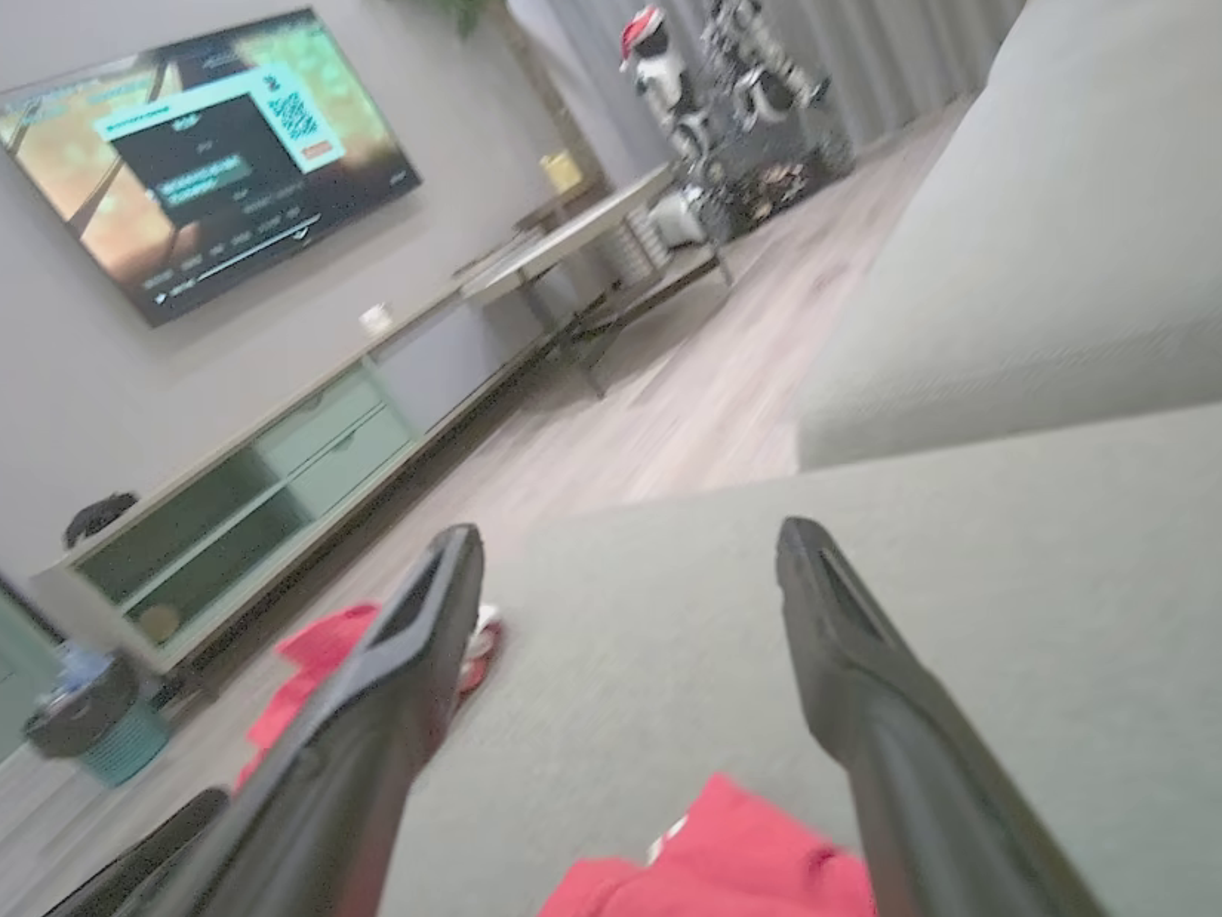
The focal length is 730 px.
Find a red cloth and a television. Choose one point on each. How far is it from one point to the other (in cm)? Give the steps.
Red cloth: at (642, 907), depth ≈ 18.6 cm
Television: at (208, 148), depth ≈ 232.6 cm
Gap in the image plane ≈ 180.0 cm
Depth gap = 232.6 - 18.6 = 214.0 cm
Straight-line distance = √(gap in the image plane² + depth gap²) = √(180.0² + 214.0²) = 279.6 cm
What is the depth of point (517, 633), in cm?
46.7
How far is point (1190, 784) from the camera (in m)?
0.18
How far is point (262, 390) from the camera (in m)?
2.45
